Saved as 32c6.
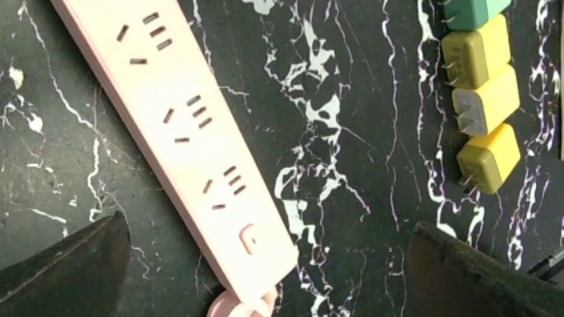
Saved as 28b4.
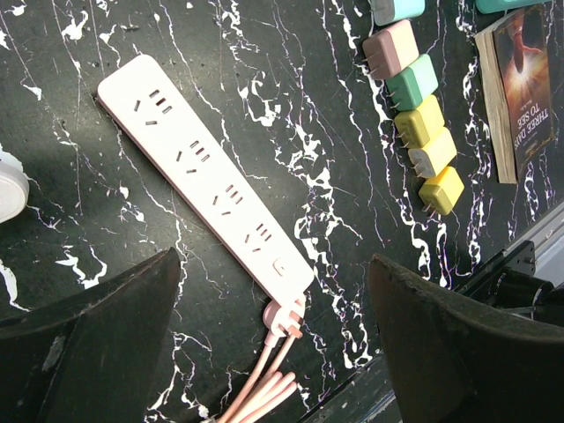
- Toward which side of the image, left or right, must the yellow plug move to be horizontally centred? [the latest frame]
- Left.
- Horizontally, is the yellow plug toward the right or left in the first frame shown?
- Right.
